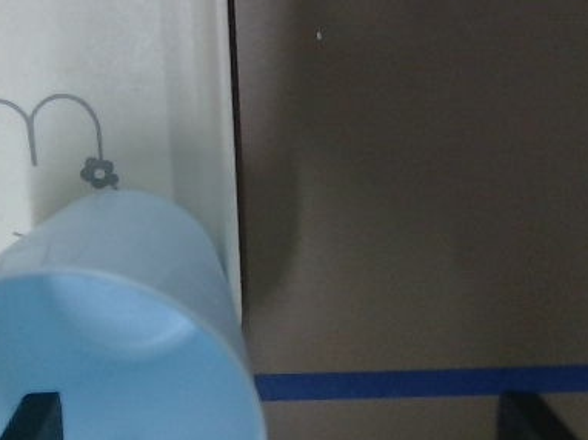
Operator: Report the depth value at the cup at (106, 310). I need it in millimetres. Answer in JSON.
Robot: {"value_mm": 217}
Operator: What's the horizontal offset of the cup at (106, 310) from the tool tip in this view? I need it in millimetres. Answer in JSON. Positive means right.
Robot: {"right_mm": -51}
